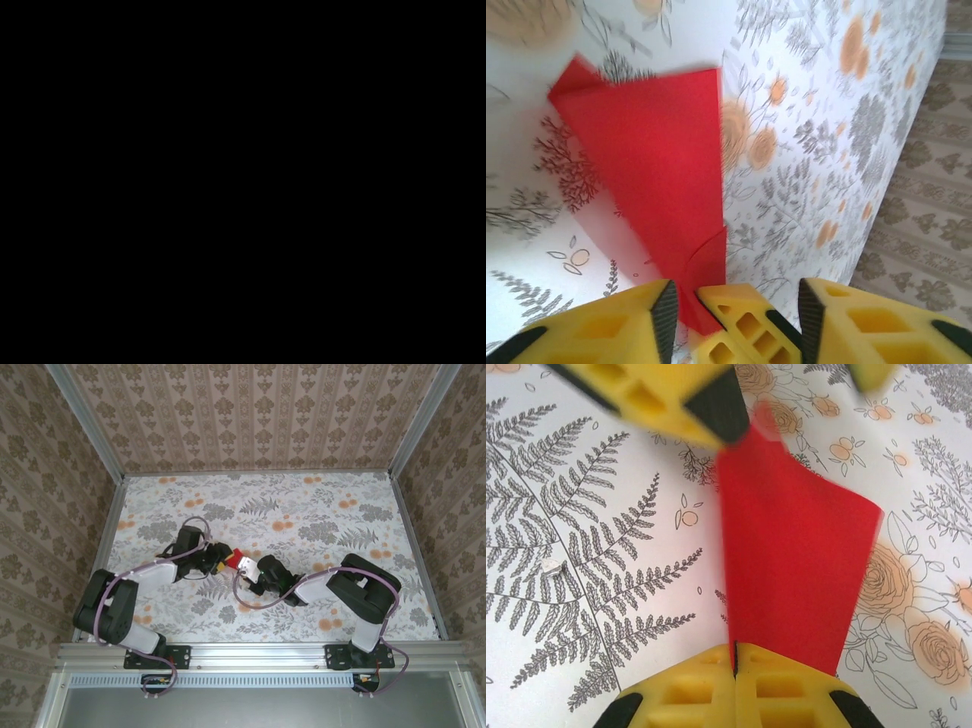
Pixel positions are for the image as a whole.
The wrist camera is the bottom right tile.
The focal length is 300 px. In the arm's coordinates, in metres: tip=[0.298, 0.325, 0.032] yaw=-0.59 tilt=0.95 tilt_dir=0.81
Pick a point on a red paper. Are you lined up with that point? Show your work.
Red paper: pixel (793, 554)
Where the gripper would land if it went straight down: (723, 664)
Gap right in the picture ≈ 0.032 m
Gap up in the picture ≈ 0.046 m
Picture right, in the arm's axes = (cos(yaw), sin(yaw)) = (cos(-0.59), sin(-0.59)) = (0.831, -0.556)
Picture up, in the arm's axes = (-sin(yaw), cos(yaw)) = (0.556, 0.831)
Move = gap right × picture right + gap up × picture up = 0.032 × (0.831, -0.556) + 0.046 × (0.556, 0.831) = (0.052, 0.020) m
Goal = tip + move = (0.298, 0.325) + (0.052, 0.020) = (0.350, 0.345) m
Distance to move = √(0.052² + 0.020²) = 0.056 m
Lined up (within 0.02 m)? 0.056 ≥ 0.02, so no
